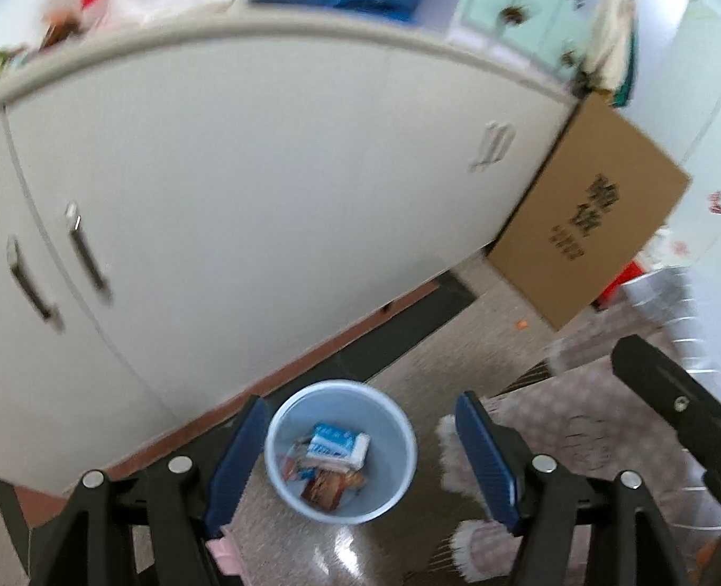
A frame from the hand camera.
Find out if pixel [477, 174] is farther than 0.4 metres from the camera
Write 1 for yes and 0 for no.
1

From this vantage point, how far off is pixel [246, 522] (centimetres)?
54.1 centimetres.

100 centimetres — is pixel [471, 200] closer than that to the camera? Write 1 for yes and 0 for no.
1

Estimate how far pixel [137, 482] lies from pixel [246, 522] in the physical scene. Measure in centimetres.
67.8 centimetres.

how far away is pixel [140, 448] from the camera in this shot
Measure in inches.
21.6 inches.

